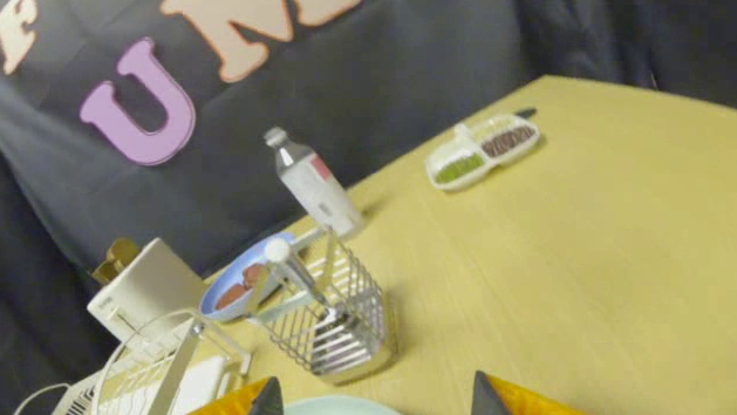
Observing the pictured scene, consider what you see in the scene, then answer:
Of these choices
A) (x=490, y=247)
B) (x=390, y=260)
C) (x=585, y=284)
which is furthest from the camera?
(x=390, y=260)

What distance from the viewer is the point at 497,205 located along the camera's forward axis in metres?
0.392

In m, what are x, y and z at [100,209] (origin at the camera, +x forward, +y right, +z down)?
(0.879, -0.745, -0.011)

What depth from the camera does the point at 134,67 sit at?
2.459 feet

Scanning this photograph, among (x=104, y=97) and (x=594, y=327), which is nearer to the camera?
(x=594, y=327)

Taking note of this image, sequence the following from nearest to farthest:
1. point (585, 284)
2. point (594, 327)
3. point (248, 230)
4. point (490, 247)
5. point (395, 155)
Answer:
1. point (594, 327)
2. point (585, 284)
3. point (490, 247)
4. point (395, 155)
5. point (248, 230)

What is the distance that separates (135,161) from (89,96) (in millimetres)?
254

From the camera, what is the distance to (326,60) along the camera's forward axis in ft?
2.484

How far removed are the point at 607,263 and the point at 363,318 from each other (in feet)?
0.608

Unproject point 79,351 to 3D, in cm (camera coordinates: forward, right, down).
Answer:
(73.6, -78.1, 41.5)

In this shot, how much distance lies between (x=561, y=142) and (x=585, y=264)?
9.70 inches

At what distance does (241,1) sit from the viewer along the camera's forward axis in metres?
0.696

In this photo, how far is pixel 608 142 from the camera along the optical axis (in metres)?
0.373

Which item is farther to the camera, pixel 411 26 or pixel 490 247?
pixel 411 26

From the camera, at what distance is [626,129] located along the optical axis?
0.375 metres

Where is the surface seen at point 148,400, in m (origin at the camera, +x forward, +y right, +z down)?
(0.398, -0.307, 0.294)

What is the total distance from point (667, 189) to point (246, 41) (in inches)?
31.94

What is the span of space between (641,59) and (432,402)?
2.912 feet

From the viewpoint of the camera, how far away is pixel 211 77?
0.772m

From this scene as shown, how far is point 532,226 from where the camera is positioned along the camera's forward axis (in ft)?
1.072

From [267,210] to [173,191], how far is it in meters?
0.255

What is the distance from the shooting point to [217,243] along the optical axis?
0.954 m
